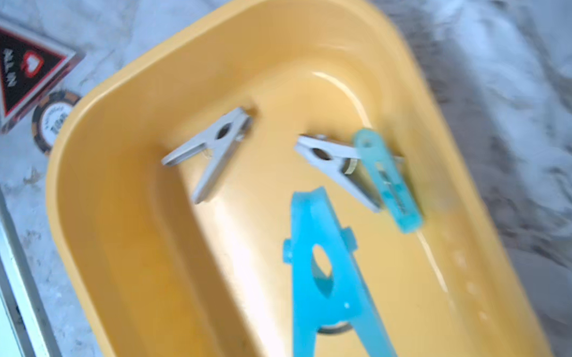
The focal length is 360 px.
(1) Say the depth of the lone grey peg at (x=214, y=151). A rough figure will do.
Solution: roughly 0.20 m
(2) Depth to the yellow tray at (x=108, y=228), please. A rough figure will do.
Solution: roughly 0.19 m
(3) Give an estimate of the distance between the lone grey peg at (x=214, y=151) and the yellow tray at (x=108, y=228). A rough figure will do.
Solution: roughly 0.06 m
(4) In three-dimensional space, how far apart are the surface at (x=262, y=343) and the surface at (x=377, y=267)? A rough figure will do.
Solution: roughly 0.08 m
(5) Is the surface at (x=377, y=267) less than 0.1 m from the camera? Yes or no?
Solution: no
